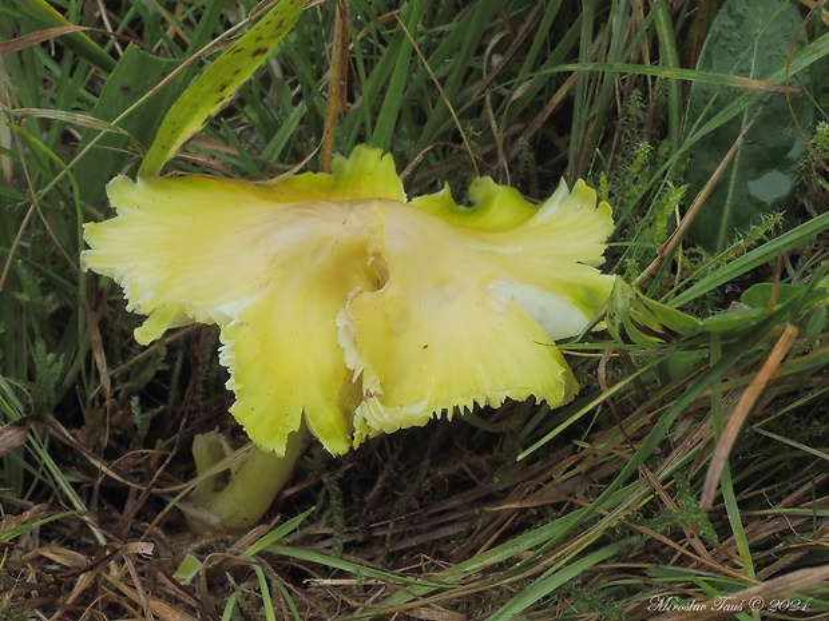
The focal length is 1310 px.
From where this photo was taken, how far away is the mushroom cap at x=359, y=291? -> 18.1 centimeters
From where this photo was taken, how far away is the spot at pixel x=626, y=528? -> 19.3 centimeters
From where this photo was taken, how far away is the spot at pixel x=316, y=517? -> 22.0 centimeters
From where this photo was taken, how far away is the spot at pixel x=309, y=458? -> 22.0 centimeters
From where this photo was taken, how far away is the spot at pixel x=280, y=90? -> 24.4 centimeters
